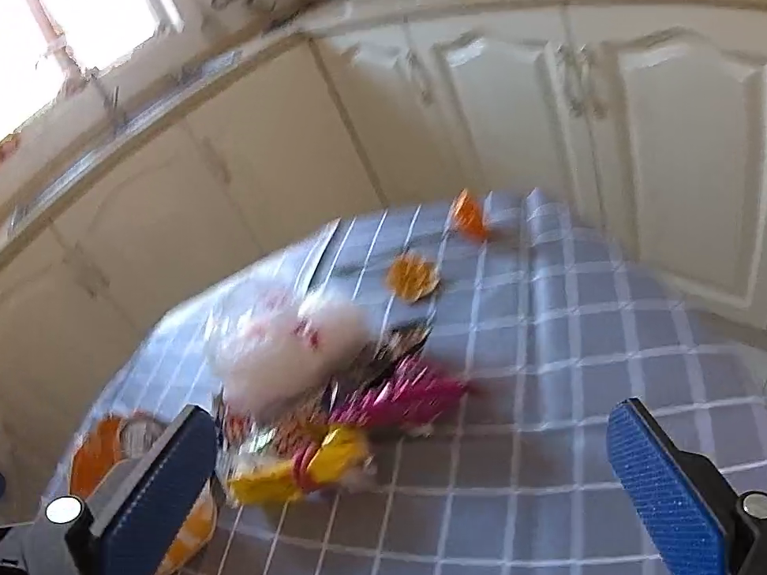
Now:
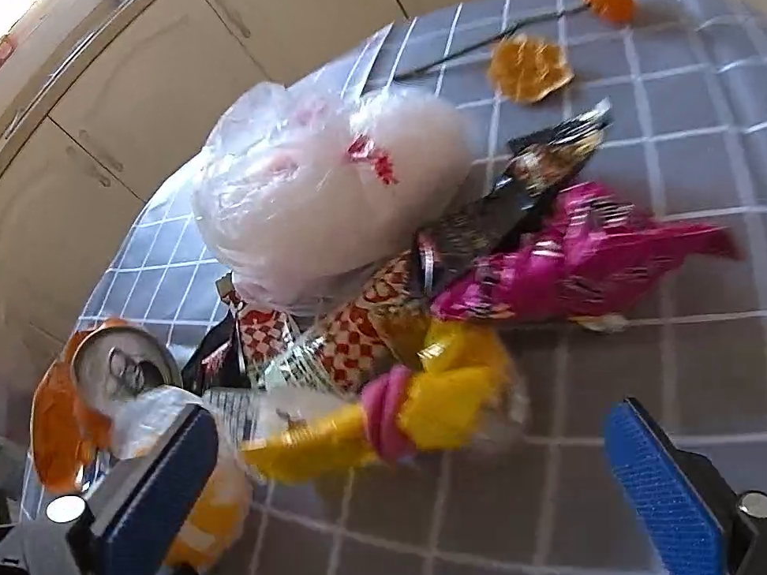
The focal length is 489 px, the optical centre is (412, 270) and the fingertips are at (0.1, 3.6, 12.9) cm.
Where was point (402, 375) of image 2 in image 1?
[313, 447]
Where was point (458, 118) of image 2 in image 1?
[361, 313]
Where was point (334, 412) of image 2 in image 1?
[277, 464]
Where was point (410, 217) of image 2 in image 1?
[329, 368]
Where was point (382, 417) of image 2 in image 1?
[300, 466]
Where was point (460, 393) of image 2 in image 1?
[339, 455]
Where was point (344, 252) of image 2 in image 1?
[290, 385]
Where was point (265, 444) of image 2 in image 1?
[240, 478]
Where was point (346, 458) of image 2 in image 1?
[282, 489]
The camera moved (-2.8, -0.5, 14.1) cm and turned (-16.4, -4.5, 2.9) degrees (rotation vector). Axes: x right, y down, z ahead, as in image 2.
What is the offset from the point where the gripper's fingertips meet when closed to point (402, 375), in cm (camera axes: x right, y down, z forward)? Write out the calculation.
Match in image 1: (313, 447)
Lens distortion: too large to triangulate
Depth ≈ 13.0 cm
Right of the camera = (x - centre x) · depth / focal length = (402 - 412) · 13.0 / 489 = -0.3 cm
Down from the camera = (y - centre y) · depth / focal length = (375 - 270) · 13.0 / 489 = 2.8 cm
Offset = (right, down, depth) - fingertips = (-0.3, 2.8, 13.0) - (0.1, 3.6, 12.9) = (-0.4, -0.8, 0.1) cm
Between the fingers? yes
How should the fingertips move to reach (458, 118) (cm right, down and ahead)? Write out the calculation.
Match in image 1: (361, 313)
Lens distortion: small
Without the rotation = (361, 313) rotated by (16.4, 4.5, -2.9) degrees = (398, 173)
Disparity in x = 398 - 458 = -60 px
Pixels from centre = 398 - 412 = -14 px
Depth = (focal length · move right - pixels from centre · move ahead) / disparity = (489 · (-2.8) - (-14) · 14.1) / (-60) = (-1369.2 - (-197.4)) / (-60) = -1171.8 / (-60) = 19.5 cm
Right of the camera ≈ 1.9 cm
Down from the camera ≈ -6.3 cm
Offset = (right, down, depth) - fingertips = (1.9, -6.3, 19.5) - (0.1, 3.6, 12.9) = (1.8, -9.9, 6.6) cm
Between the fingers? no
